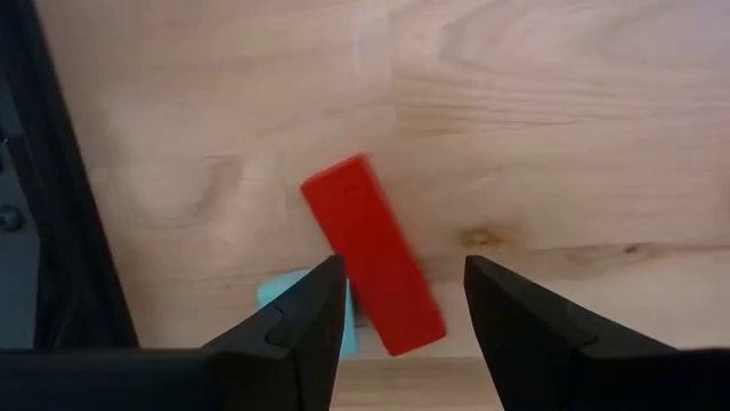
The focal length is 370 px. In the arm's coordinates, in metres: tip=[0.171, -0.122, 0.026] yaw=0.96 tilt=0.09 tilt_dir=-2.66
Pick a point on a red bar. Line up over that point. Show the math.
Red bar: at (371, 254)
Spot straight below the gripper: (401, 240)
Offset right in the picture ~ -0.011 m
Offset up in the picture ~ -0.005 m
Picture right, in the arm's axes = (cos(yaw), sin(yaw)) = (cos(0.96), sin(0.96)) = (0.574, 0.819)
Picture up, in the arm's axes = (-sin(yaw), cos(yaw)) = (-0.819, 0.574)
Move = offset right * picture right + offset up * picture up = -0.011 * (0.574, 0.819) + (-0.005) * (-0.819, 0.574) = (-0.002, -0.012) m
New position = tip + move = (0.171, -0.122) + (-0.002, -0.012) = (0.169, -0.134) m
Distance to move = sqrt((-0.002)**2 + (-0.012)**2) = 0.012 m
Lined up before the move (within 0.02 m)? 0.012 < 0.02, so yes
